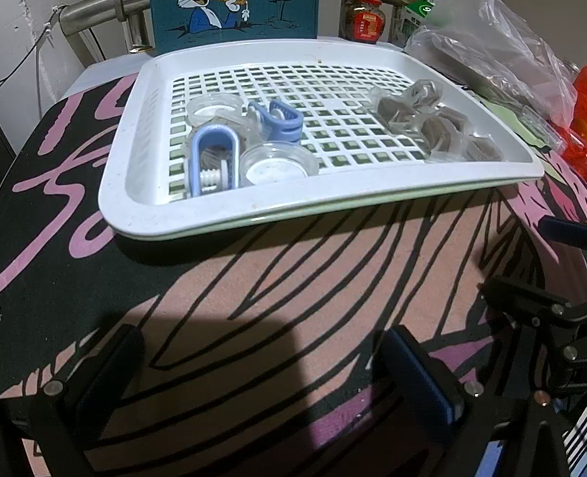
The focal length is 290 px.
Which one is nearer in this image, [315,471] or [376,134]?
[315,471]

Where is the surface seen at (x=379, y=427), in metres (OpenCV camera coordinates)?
(0.036, 0.074, 0.093)

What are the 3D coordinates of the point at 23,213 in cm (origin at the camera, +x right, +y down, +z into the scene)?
(-19.3, -1.9, 13.9)

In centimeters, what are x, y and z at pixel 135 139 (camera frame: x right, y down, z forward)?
(-8.8, -5.7, 13.8)

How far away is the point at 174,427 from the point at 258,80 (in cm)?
27.6

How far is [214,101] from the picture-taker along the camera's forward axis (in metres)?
0.201

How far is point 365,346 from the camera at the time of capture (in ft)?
0.378

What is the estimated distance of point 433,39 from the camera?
347 mm

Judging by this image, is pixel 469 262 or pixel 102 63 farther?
pixel 102 63

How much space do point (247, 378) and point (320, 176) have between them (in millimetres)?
88

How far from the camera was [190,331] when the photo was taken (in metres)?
0.112

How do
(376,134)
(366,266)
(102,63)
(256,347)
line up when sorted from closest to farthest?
(256,347), (366,266), (376,134), (102,63)

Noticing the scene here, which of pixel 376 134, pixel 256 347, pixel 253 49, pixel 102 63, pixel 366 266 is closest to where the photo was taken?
pixel 256 347

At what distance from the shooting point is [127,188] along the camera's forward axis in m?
0.114

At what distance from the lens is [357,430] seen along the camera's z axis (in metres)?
0.092

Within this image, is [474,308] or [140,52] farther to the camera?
[140,52]

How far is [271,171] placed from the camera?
156mm

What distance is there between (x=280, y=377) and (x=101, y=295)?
9.3cm

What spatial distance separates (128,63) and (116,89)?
5.90 inches

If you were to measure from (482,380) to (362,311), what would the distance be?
0.073 m

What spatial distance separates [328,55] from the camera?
29.0cm

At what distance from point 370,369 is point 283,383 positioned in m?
0.037

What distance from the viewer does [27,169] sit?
169 mm
